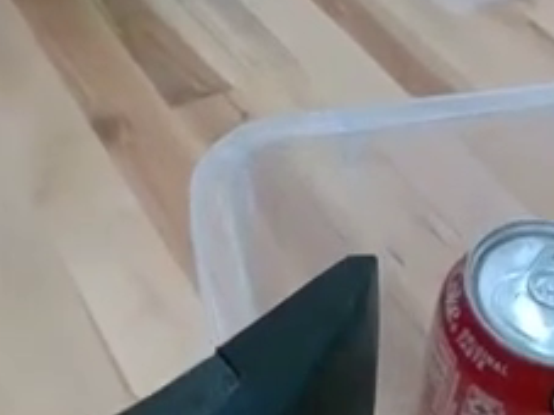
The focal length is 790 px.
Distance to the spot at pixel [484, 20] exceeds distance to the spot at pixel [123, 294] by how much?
around 15.8 cm

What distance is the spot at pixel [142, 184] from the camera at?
around 43.3 cm

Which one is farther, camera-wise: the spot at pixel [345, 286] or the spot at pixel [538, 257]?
the spot at pixel [538, 257]

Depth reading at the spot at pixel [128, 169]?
around 44.1 cm

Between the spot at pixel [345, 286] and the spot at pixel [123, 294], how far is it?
around 30.3 cm

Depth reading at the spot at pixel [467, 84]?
around 49.3 cm

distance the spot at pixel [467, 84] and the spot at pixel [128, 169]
around 21.4 cm

